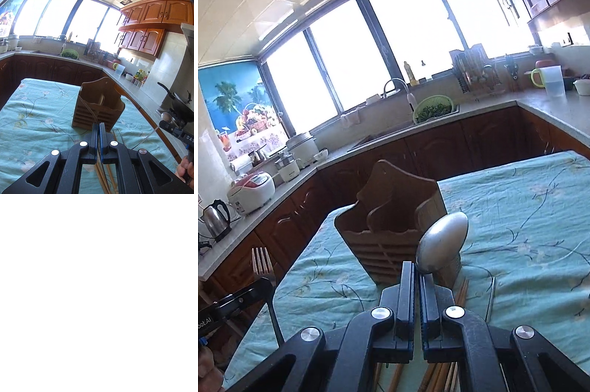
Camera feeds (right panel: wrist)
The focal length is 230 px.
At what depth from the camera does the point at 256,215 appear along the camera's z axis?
100.9 cm

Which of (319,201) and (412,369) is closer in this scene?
(412,369)

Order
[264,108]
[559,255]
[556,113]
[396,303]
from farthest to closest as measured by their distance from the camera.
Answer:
[264,108], [556,113], [559,255], [396,303]

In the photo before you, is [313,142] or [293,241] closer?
[293,241]

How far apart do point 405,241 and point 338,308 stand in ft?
0.563

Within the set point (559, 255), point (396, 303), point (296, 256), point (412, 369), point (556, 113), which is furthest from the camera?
point (296, 256)

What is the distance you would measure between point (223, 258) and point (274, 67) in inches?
73.95

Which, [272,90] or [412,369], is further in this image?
[272,90]

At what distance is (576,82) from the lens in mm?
668

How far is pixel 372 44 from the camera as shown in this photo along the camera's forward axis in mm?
1599

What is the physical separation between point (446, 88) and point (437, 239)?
1699 mm

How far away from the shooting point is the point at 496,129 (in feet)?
3.703

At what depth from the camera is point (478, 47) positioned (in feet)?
4.346

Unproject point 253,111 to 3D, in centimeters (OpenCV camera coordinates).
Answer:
(-121.7, -72.9, 159.7)

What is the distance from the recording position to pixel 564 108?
0.590m

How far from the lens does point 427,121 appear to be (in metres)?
1.304

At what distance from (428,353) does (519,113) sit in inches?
48.90

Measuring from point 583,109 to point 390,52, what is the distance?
5.104ft

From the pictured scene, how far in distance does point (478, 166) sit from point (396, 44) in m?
1.222

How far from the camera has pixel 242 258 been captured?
2.748 feet

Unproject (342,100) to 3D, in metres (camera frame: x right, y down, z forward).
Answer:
(-0.469, -0.853, 1.881)

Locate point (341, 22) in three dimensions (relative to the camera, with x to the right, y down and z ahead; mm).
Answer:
(-485, -1504, 1520)

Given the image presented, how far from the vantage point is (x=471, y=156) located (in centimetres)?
124.6
